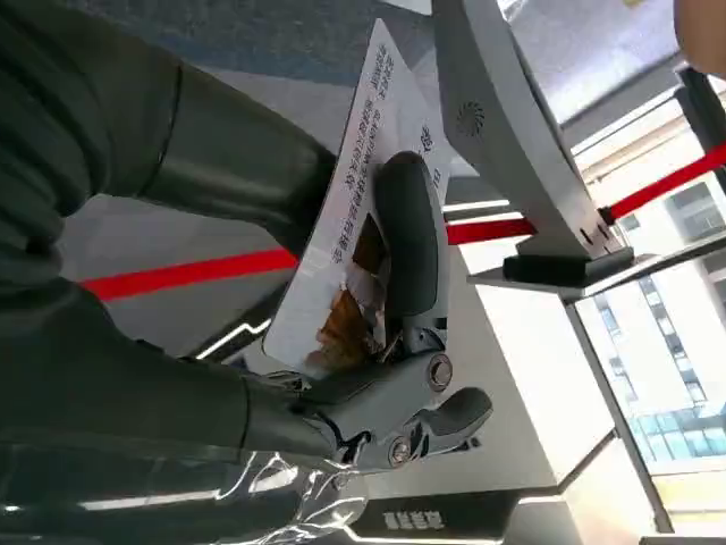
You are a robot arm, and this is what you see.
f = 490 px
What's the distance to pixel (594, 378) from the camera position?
Around 3606 millimetres

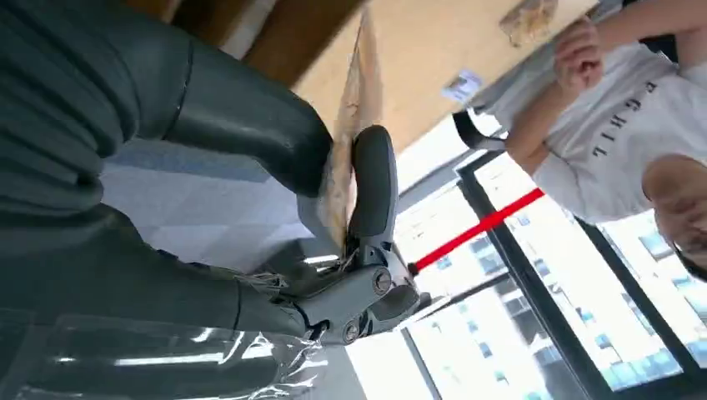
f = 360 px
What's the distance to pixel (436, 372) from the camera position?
Around 3740 millimetres

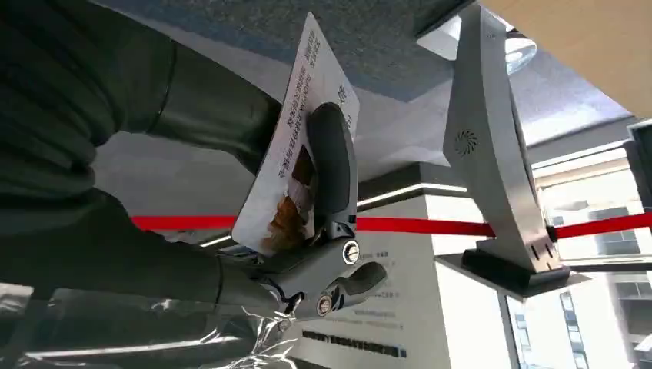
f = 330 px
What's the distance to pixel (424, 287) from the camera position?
Around 3074 millimetres

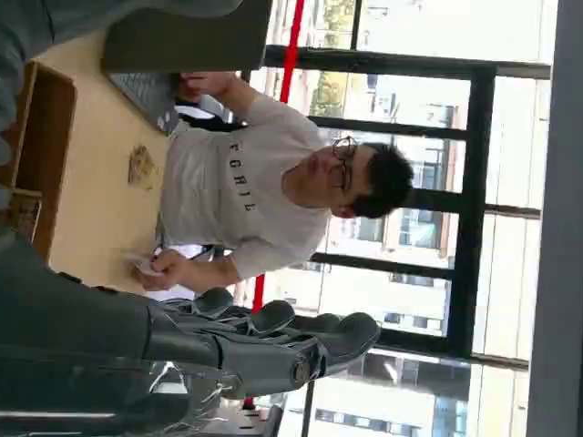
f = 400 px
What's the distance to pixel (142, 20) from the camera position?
Around 561 millimetres

